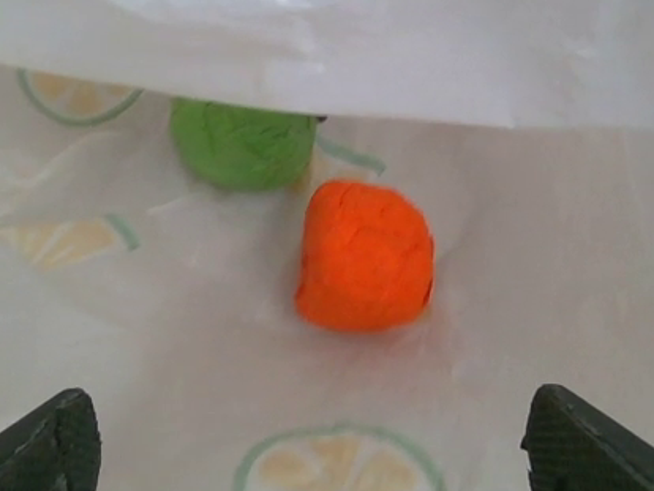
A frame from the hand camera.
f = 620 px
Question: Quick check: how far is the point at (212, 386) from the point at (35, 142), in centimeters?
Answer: Approximately 15.3 cm.

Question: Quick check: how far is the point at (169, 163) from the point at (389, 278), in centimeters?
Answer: Approximately 13.1 cm.

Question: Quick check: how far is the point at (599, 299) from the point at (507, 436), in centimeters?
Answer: Approximately 8.8 cm.

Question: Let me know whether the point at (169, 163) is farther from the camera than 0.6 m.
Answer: nope

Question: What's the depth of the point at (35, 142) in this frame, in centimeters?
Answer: 29.5 cm from the camera.

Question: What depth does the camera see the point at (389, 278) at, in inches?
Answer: Depth: 9.4 in.

